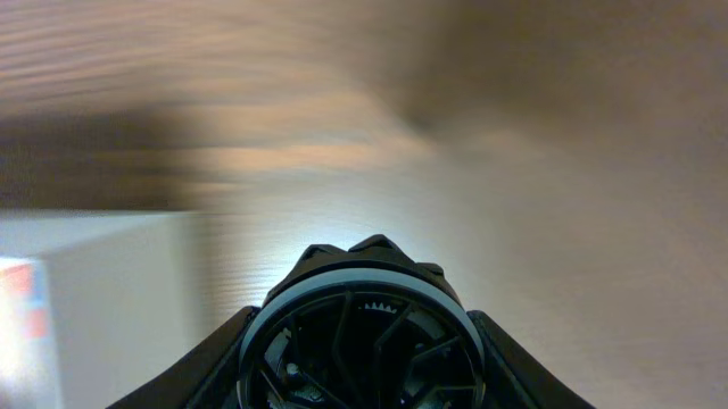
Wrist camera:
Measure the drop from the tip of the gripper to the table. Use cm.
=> Around 11.4 centimeters.
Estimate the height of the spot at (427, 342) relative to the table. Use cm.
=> Around 13.2 centimeters.
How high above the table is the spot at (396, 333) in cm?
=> Around 13.3 centimeters.
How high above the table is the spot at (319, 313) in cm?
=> Around 13.5 centimeters.
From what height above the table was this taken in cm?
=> Around 20.1 centimeters.
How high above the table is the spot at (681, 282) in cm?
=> Around 0.0 centimeters.
